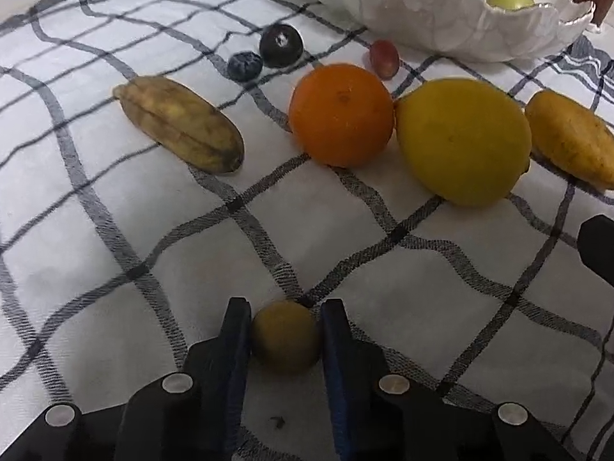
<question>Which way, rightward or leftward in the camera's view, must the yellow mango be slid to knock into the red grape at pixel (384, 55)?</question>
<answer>Leftward.</answer>
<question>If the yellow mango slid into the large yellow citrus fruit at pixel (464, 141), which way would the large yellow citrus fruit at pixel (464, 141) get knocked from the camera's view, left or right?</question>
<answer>Left.</answer>
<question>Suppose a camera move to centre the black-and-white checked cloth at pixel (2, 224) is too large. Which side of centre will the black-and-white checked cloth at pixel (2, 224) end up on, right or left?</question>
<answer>Right.</answer>
